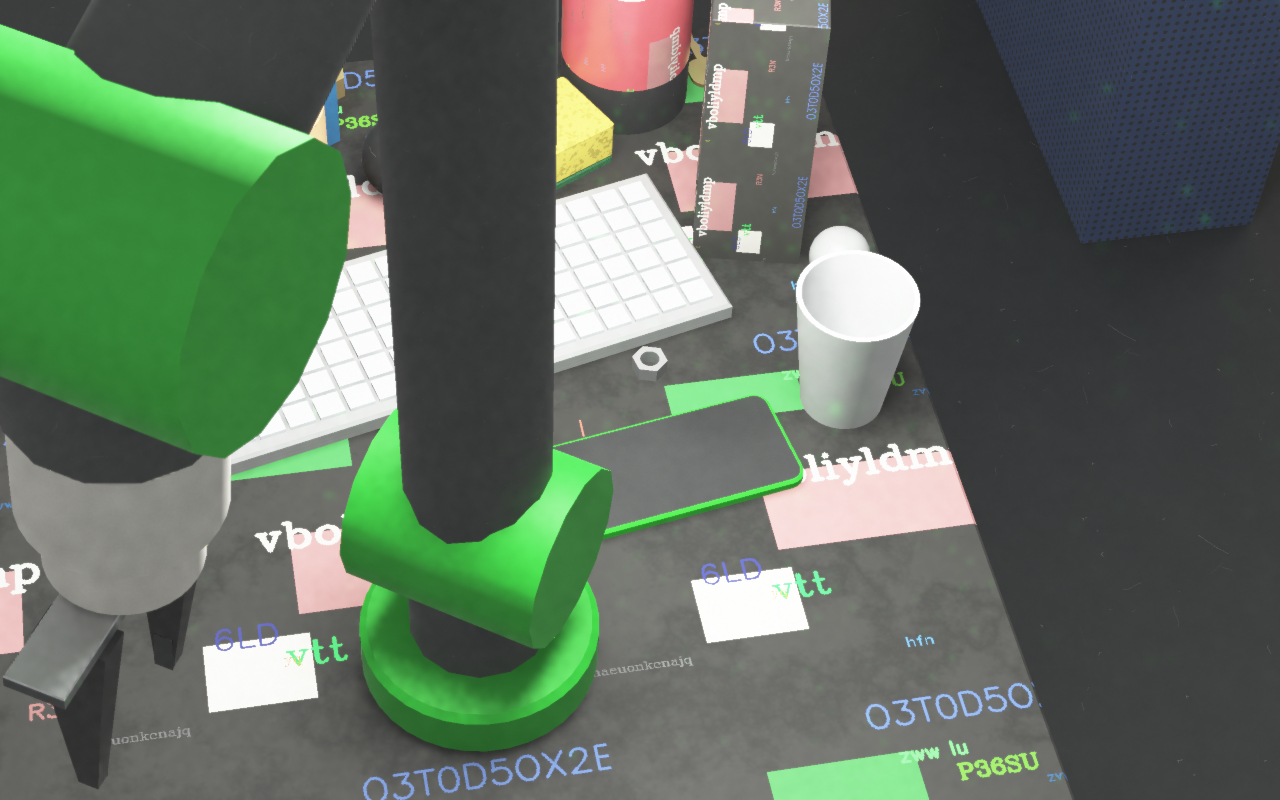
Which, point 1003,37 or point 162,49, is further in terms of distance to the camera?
point 1003,37

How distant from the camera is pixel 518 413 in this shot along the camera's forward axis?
1.15m

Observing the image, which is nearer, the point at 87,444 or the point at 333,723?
the point at 87,444

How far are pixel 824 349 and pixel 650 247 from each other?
179 mm

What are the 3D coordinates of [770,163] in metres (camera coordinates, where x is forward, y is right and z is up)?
(1.499, 0.082, 0.148)

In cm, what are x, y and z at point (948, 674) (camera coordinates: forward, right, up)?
(136.6, 17.6, -15.6)

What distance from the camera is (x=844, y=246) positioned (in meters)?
1.53

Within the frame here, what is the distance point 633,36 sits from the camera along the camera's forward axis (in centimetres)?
157.2

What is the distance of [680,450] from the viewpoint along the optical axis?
1.45 m

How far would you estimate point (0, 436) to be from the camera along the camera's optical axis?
144.7 cm

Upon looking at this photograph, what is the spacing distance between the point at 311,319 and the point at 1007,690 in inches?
27.87

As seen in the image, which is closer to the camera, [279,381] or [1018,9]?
[279,381]

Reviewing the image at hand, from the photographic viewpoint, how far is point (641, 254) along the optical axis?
1544 mm

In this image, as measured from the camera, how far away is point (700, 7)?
10.246ft

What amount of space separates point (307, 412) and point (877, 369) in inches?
13.53

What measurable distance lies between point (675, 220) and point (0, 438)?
1.475 feet

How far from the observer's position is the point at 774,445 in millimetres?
1458
